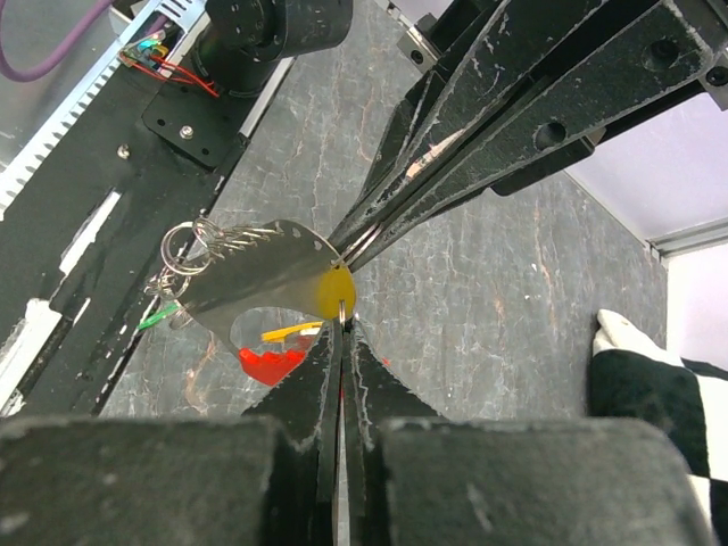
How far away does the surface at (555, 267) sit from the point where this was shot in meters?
0.661 meters.

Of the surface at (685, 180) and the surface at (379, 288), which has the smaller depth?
The surface at (379, 288).

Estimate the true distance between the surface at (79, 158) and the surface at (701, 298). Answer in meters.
0.898 meters.

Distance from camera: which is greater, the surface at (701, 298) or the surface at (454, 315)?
The surface at (701, 298).

